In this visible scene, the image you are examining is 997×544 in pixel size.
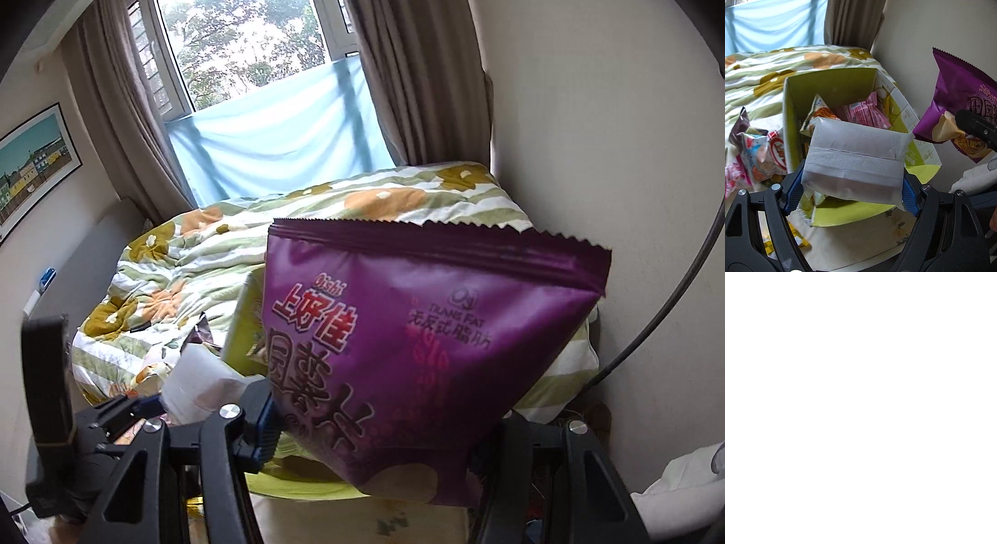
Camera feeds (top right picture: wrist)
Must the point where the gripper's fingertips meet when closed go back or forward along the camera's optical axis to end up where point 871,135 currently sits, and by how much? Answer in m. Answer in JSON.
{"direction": "back", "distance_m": 0.042}

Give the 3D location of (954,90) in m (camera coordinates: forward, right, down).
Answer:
(0.097, 0.093, -0.042)

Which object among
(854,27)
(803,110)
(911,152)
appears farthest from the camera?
(854,27)

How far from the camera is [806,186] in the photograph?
0.269ft

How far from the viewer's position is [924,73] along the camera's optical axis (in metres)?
0.737

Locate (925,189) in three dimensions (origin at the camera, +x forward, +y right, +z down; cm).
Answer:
(6.8, 4.0, 3.3)

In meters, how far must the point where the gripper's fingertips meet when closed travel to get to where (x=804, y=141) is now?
0.139

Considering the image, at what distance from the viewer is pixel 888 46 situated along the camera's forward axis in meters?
0.974

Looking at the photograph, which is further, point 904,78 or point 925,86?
point 904,78

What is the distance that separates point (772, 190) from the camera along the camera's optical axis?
63mm

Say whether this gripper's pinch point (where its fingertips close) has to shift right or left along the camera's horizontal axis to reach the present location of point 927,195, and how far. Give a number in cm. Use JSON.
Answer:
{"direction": "right", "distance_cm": 4.8}

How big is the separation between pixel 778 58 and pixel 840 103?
78.6 cm

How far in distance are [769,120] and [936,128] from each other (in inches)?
15.94

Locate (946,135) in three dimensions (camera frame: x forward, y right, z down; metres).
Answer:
(0.113, 0.090, 0.001)

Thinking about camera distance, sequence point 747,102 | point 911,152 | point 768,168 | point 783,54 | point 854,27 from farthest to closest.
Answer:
point 854,27 → point 783,54 → point 747,102 → point 911,152 → point 768,168

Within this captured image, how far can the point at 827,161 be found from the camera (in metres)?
0.082

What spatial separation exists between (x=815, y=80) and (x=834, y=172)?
10.92 inches

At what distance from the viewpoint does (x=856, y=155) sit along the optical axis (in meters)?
0.084

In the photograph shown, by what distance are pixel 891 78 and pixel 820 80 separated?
0.728 m

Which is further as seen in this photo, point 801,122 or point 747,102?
point 747,102

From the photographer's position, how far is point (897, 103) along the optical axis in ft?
0.991

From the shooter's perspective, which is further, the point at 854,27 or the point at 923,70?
the point at 854,27

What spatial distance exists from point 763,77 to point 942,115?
912 mm

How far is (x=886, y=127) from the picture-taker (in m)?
0.308

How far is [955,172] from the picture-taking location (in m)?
0.647

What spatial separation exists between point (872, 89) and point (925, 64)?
0.621 meters

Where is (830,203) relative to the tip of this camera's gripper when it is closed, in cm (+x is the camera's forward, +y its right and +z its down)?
(10.5, -5.1, 11.3)
